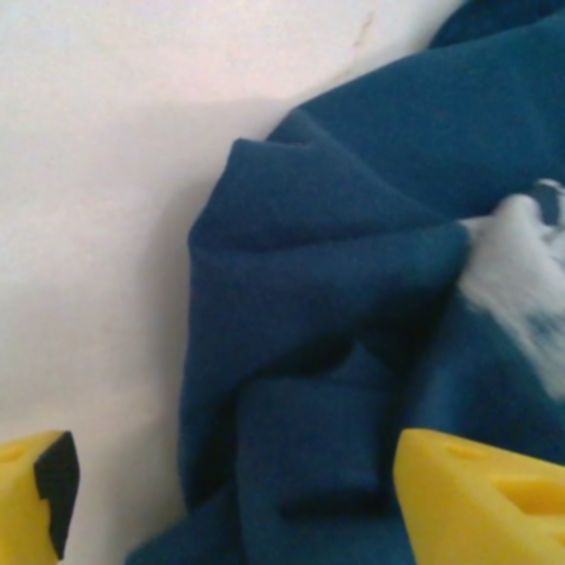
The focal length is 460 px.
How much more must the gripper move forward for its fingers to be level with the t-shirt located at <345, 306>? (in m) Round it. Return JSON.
{"value_m": 0.04}

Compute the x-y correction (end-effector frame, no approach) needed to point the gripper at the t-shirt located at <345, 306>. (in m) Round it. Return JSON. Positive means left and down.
{"left_m": -0.03, "down_m": -0.01}

